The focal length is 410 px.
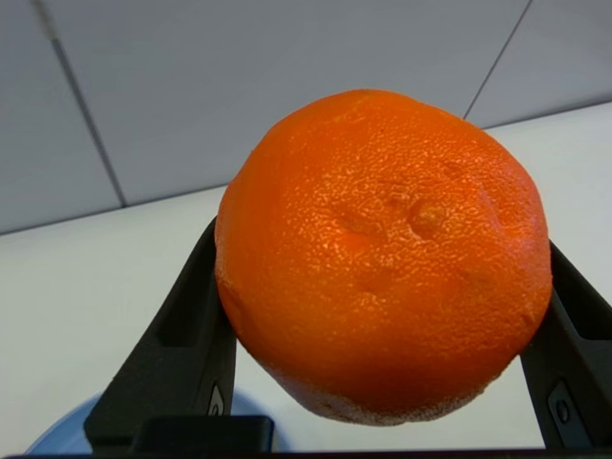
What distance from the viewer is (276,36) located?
12.62 inches

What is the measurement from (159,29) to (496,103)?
0.402 m

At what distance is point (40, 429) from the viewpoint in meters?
0.311

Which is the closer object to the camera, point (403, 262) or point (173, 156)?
point (403, 262)

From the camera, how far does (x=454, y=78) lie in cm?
43.3

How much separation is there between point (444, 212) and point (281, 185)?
27 millimetres

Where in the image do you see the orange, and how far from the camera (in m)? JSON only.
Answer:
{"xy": [383, 254], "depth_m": 0.063}

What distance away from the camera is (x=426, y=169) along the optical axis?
6.8 cm

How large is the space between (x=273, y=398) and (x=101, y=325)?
0.156m

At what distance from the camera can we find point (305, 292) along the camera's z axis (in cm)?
6.3

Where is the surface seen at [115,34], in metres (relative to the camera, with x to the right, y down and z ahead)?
(-0.123, -0.127, 0.280)

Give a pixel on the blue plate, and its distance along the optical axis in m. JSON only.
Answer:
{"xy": [65, 434], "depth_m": 0.288}

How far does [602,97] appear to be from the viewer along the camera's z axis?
1.954 ft

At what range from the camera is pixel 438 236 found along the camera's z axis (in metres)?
0.063

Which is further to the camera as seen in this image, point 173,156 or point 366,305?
point 173,156

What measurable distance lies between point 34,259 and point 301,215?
0.396 m

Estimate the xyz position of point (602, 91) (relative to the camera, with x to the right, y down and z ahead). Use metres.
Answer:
(0.445, -0.208, 0.579)

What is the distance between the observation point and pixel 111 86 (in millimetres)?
310

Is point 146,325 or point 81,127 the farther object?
point 146,325
